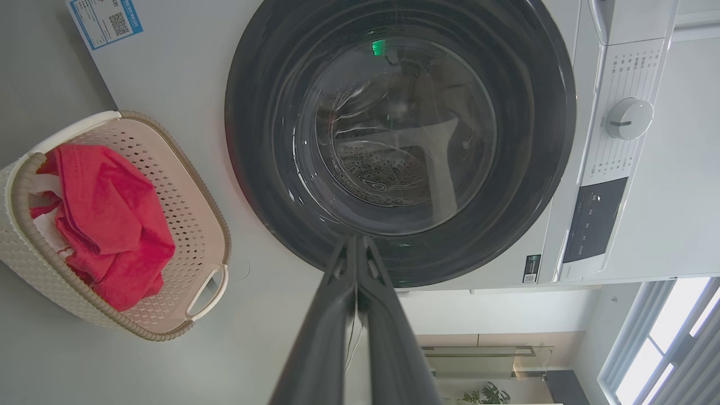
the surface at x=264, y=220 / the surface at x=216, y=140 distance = 12.3 cm
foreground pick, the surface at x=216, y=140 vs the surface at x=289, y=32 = the surface at x=289, y=32
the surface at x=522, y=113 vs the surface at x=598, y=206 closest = the surface at x=522, y=113
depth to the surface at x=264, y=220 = 39.5 cm
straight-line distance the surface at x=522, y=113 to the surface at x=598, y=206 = 17.3 cm
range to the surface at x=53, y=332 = 35.3 cm
